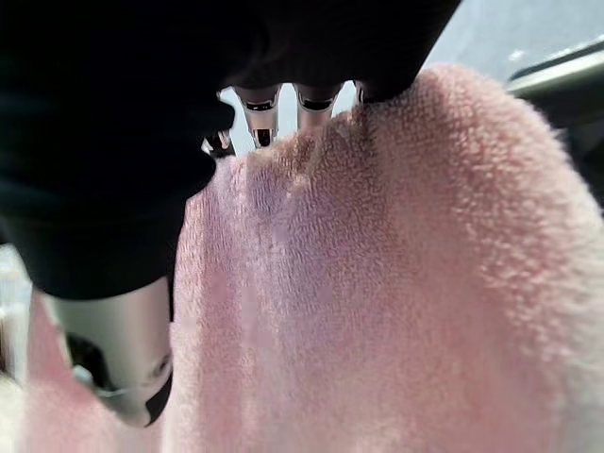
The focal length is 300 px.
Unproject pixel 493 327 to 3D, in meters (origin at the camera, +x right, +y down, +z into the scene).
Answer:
(0.066, 0.028, 0.096)

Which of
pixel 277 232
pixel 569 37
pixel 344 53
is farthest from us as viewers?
pixel 569 37

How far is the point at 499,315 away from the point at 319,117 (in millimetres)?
89

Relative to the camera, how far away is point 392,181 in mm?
110

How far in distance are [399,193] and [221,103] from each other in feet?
0.230

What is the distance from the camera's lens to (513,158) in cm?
9.6

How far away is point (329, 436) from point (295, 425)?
0.60 inches

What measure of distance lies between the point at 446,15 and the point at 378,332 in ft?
0.337

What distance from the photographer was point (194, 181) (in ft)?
0.243

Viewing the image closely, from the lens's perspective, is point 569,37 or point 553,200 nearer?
point 553,200

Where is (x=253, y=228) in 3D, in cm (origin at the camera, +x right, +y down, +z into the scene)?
(-1.5, -0.5, 12.7)

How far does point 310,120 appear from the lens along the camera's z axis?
0.364 ft

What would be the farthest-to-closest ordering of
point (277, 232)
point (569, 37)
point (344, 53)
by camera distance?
point (569, 37) > point (277, 232) > point (344, 53)

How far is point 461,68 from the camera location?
0.101m

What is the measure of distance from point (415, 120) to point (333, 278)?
66mm

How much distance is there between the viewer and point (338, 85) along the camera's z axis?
0.103 meters

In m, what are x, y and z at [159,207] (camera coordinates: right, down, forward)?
(-0.030, -0.008, 0.071)

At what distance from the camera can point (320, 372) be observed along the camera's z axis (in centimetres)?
12.7

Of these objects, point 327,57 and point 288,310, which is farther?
point 288,310

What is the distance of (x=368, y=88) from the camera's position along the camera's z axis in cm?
10.2

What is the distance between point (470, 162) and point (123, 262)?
0.355ft

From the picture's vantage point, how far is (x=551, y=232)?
0.089 metres
